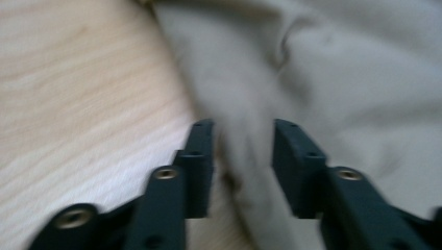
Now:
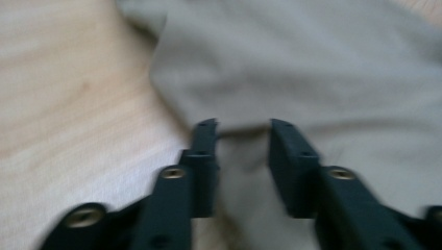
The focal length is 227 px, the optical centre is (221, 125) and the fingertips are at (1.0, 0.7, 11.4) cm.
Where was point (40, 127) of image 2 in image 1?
[42, 59]
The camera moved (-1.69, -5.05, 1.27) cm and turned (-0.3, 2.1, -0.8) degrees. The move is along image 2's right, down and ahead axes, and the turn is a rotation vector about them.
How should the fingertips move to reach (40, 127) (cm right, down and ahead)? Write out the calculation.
In image 1: (42, 59)
Lens distortion: small
Corrected for the turn = (42, 59) rotated by (0.3, -2.1, 0.8) degrees = (29, 53)
Parallax in y = 53 - 127 = -74 px
Pixels from centre = 53 - 125 = -72 px
Depth = (focal length × move down - pixels from centre × move ahead) / parallax = (227 × (-5.05) - (-72) × 1.27) / (-74) = (-1146.35 - (-91.44)) / (-74) = -1054.91 / (-74) = 14.3 cm
Right of the camera = (x - centre x) × depth / focal length = (40 - 221) × 14.3 / 227 = -11.4 cm
Down from the camera = (y - centre y) × depth / focal length = (127 - 125) × 14.3 / 227 = 0.1 cm
From the fingertips = (right, down, depth) - fingertips = (-11.4, 0.1, 14.3) - (1.0, 0.7, 11.4) = (-12.4, -0.6, 2.9) cm
Is that point where the fingertips would close? no
